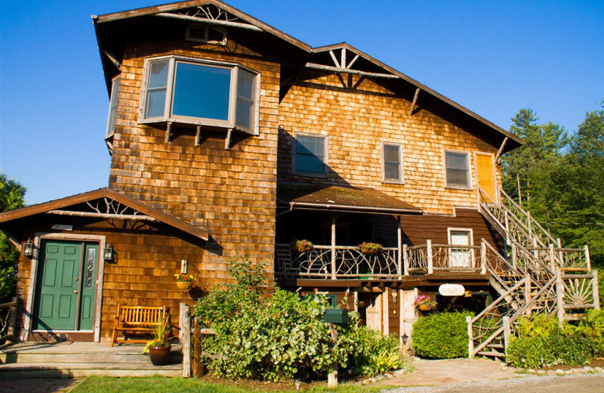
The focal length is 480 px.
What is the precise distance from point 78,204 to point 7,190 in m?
30.4

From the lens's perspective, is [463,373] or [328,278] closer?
[463,373]

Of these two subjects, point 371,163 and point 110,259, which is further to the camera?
point 371,163

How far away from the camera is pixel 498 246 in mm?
18188

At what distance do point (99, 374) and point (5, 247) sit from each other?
715 centimetres

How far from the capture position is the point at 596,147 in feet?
147

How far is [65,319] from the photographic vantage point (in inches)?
425

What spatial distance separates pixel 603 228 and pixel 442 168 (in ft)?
57.4

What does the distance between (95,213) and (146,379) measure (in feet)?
13.1

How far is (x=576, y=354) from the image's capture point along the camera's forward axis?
1100 cm

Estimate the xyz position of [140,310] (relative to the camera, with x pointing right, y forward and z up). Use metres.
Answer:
(-3.70, 11.04, -2.60)

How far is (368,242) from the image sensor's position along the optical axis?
48.8 ft

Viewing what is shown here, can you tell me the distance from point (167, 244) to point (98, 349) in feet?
9.19

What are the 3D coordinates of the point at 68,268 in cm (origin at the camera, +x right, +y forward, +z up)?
(-534, 1103, -165)

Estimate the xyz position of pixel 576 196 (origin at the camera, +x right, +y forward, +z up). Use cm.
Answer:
(1873, 3294, -3)

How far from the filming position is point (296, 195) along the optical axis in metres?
14.7

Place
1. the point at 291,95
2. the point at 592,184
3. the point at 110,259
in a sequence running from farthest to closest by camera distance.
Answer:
the point at 592,184
the point at 291,95
the point at 110,259

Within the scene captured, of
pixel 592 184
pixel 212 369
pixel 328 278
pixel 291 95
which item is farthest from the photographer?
pixel 592 184

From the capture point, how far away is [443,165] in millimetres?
18297

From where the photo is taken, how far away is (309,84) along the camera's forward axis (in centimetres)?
1759

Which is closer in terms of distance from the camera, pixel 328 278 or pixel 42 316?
pixel 42 316

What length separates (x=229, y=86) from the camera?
41.2 ft

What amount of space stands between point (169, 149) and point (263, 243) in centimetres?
334
